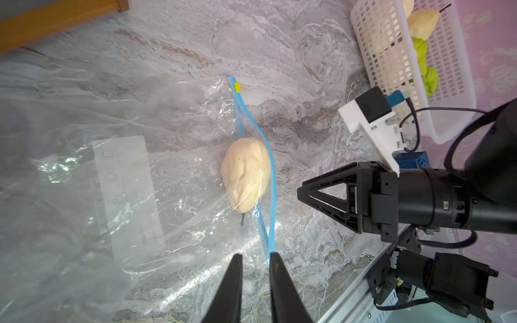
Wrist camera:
Question: Determine the physical width of the beige pear at x=246, y=165. [metres] Round it. Answer in JSON.
Answer: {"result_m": 0.06}

Question: Say the depth of the beige pear at x=246, y=165. [metres] Round it. Answer in JSON.
Answer: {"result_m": 0.22}

